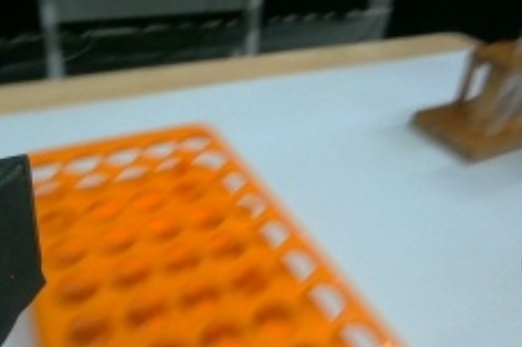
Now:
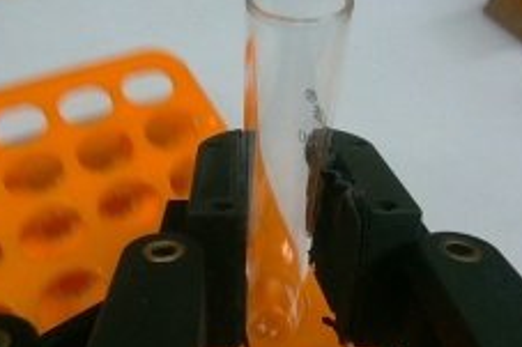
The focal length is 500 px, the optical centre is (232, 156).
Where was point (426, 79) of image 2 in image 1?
[370, 161]
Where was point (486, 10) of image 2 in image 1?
[411, 124]
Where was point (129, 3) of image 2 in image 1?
[171, 113]
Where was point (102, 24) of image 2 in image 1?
[153, 124]
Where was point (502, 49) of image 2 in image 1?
[422, 147]
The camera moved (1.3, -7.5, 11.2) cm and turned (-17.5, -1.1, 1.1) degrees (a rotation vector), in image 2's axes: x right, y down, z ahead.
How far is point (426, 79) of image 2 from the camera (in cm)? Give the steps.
Same point in image 1: (370, 161)
Lens distortion: small
With the camera's turn undone = (370, 161) rotated by (17.5, 1.1, -1.1) degrees = (386, 0)
Shift in y = 0 - 79 = -79 px
Pixels from centre = 0 - 156 = -156 px
Depth = (focal length * move down - pixels from centre * move ahead) / shift = (500 * (-7.5) - (-156) * 11.2) / (-79) = (-3750 - (-1747.2)) / (-79) = -2002.8 / (-79) = 25.4 cm
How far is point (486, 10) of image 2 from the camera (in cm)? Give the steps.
Same point in image 1: (411, 124)
Lens distortion: small
With the camera's turn undone = (411, 124) rotated by (17.5, 1.1, -1.1) degrees = (433, -42)
Shift in x = 433 - 486 = -53 px
Pixels from centre = 433 - 232 = 201 px
Depth = (focal length * move right - pixels from centre * move ahead) / shift = (500 * 1.3 - 201 * 11.2) / (-53) = (650 - 2251.2) / (-53) = -1601.2 / (-53) = 30.2 cm
